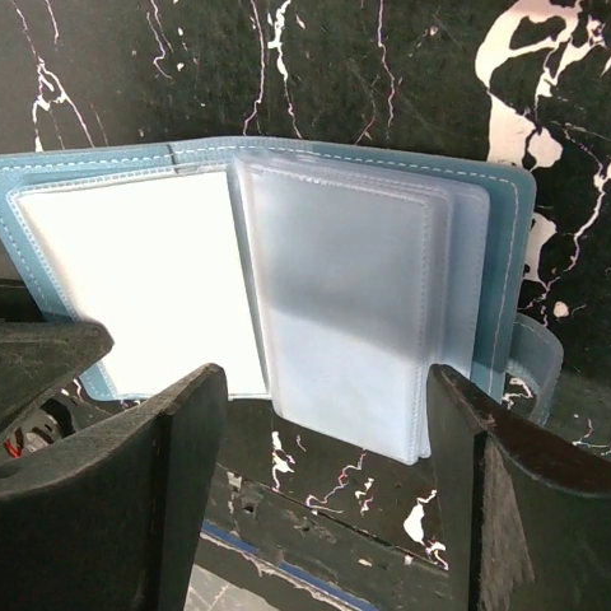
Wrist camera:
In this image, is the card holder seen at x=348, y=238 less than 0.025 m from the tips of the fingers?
No.
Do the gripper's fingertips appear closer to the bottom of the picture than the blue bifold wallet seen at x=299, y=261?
Yes.
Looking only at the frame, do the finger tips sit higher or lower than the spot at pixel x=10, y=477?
Higher.
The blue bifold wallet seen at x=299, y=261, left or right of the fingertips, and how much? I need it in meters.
left: 0.006
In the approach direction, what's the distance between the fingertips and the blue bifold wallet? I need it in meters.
0.030
